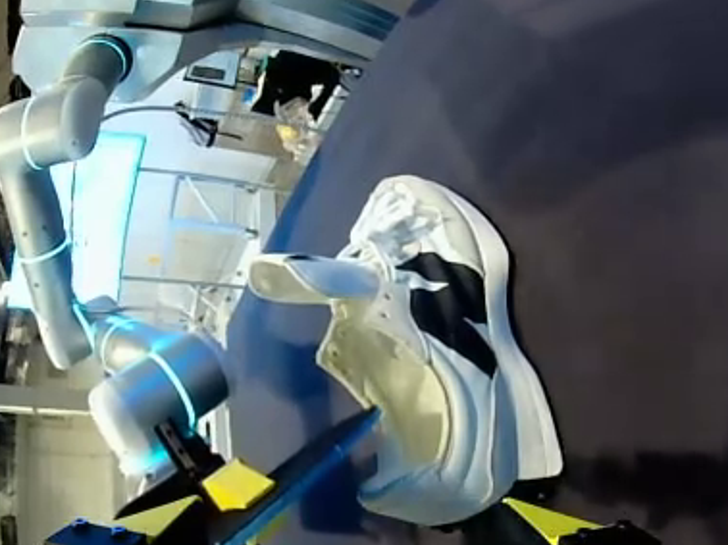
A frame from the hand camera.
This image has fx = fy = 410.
Input: How long would a straight line from the sneaker at (443, 353) to the spot at (536, 389) be (metres)?
Output: 0.071 m
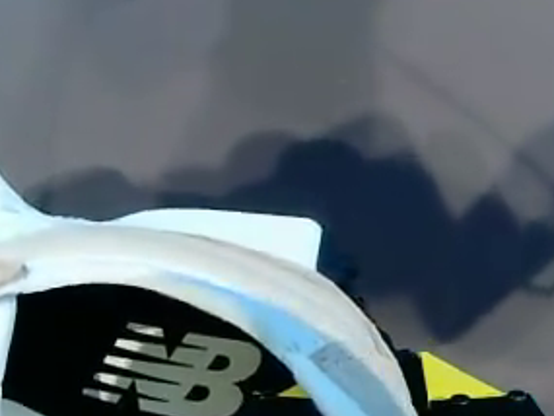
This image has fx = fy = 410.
Input: How long would a straight line from the spot at (323, 86) to the spot at (74, 142) be (metres)?
Output: 0.212 m
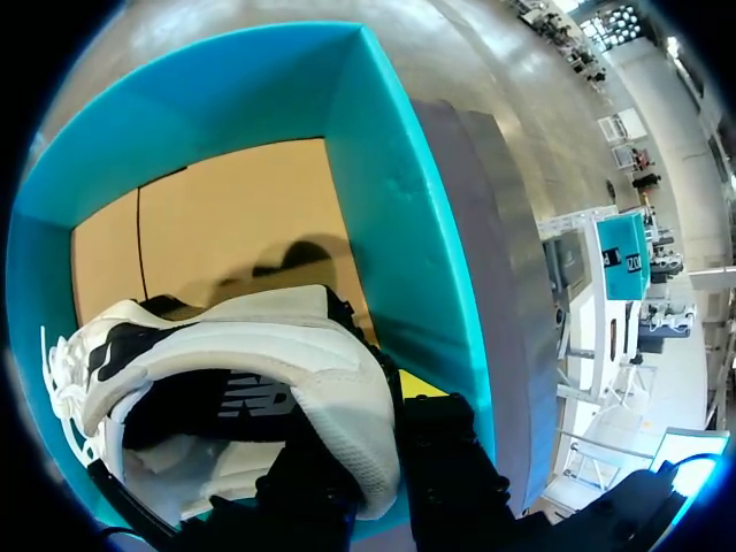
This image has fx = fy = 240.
Input: How long would a straight line from the teal shoebox at (392, 197) to the white sneaker at (263, 357) be (metres)?
Output: 0.100 m
